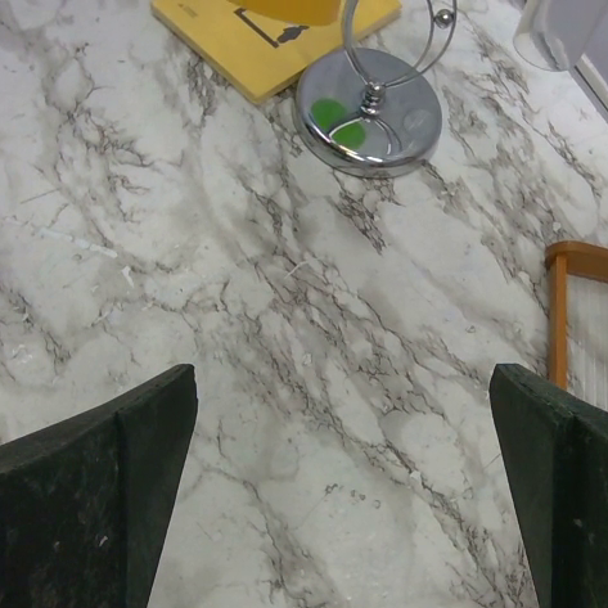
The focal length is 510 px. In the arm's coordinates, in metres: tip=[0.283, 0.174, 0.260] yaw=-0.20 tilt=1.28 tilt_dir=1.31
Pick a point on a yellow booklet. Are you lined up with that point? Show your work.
Yellow booklet: pixel (260, 52)
Where the gripper would land if it went straight down: (286, 464)
Error right in the picture ≈ -0.047 m
Error up in the picture ≈ 0.381 m
Picture right, in the arm's axes = (cos(yaw), sin(yaw)) = (cos(-0.20), sin(-0.20)) = (0.980, -0.199)
Picture up, in the arm's axes = (-sin(yaw), cos(yaw)) = (0.199, 0.980)
Move = error right × picture right + error up × picture up = -0.047 × (0.980, -0.199) + 0.381 × (0.199, 0.980) = (0.030, 0.383) m
Target = tip + move = (0.283, 0.174) + (0.030, 0.383) = (0.313, 0.557) m
Length of the move = √(0.030² + 0.383²) = 0.384 m
Lined up (within 0.02 m)? 0.384 ≥ 0.02, so no
